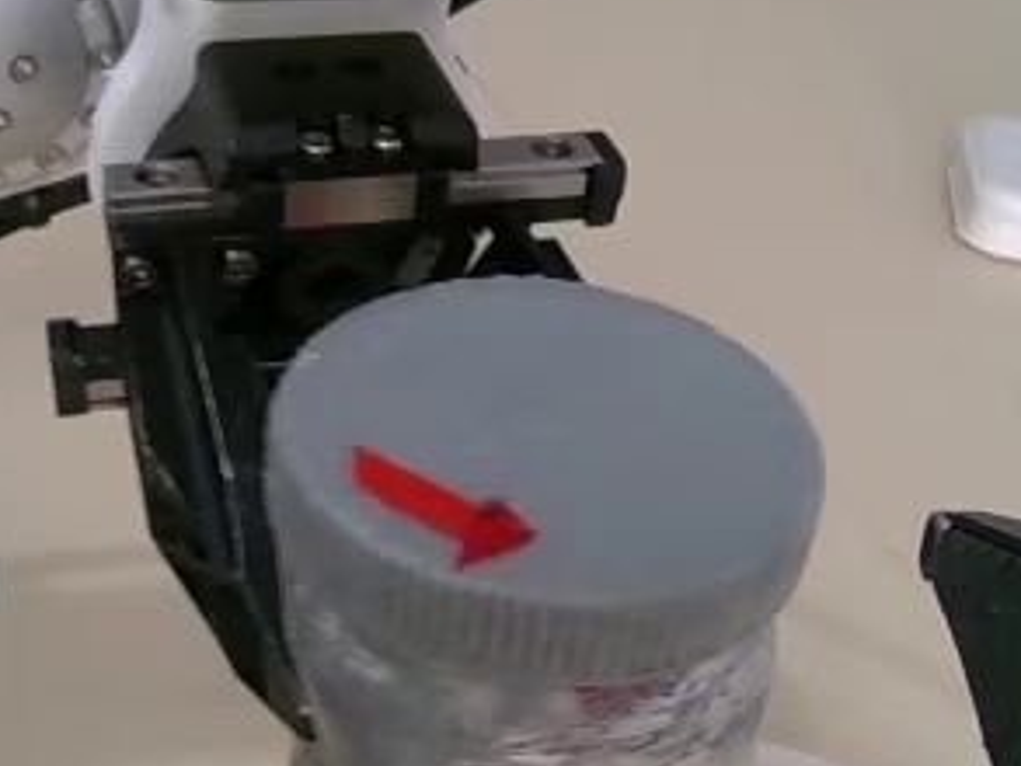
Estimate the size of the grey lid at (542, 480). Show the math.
True size ≈ 4.7 cm
Opposite edges: (270, 480), (820, 480)
Size in the image = 820 − 270 = 550 px
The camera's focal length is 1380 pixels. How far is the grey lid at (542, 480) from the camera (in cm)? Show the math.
Depth = focal length × true size ÷ size in the image = 1380 × 4.7 ÷ 550 = 11.8 cm
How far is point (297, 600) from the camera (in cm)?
12.2
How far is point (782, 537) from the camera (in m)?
0.11
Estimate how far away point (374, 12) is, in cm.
19.7
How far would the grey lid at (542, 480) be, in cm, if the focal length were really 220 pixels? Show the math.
Depth = focal length × true size ÷ size in the image = 220 × 4.7 ÷ 550 = 1.9 cm
